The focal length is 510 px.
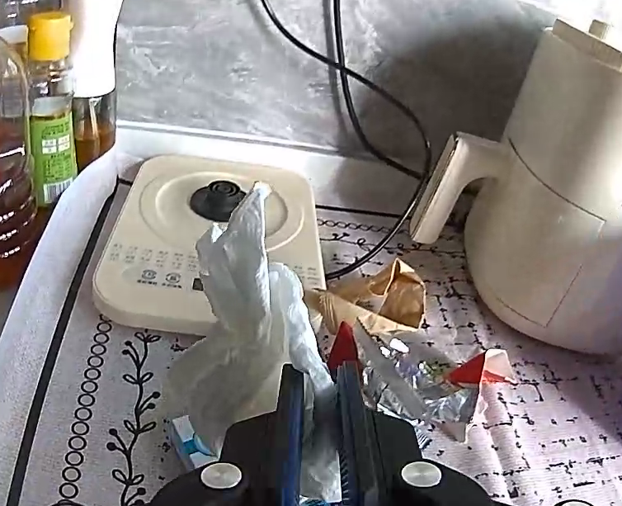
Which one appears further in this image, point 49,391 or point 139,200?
point 139,200

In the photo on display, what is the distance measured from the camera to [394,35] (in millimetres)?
460

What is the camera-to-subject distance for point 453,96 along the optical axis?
503mm

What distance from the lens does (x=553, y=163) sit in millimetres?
352

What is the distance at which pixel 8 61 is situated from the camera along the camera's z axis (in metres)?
0.276

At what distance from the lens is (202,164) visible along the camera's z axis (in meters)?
0.492

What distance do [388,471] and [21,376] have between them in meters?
0.286

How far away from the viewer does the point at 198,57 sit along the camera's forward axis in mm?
457

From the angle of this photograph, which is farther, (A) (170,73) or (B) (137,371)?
(A) (170,73)

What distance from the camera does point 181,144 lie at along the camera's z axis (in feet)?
1.635

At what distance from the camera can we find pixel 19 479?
23.2 cm

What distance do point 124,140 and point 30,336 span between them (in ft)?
0.832

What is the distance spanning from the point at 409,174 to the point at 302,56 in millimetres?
171

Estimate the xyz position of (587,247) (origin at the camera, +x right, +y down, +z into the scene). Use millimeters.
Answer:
(213, -4, 350)

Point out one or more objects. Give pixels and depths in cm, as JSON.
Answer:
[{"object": "white plastic wad", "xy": [244, 317], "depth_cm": 14.0}, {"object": "worktop", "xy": [521, 465], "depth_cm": 30.8}, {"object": "induction cooker", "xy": [160, 223], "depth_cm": 40.6}]

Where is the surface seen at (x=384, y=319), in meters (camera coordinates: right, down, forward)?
(0.052, 0.047, 0.357)

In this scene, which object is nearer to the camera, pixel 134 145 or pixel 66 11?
pixel 66 11

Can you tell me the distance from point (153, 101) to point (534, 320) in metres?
0.415
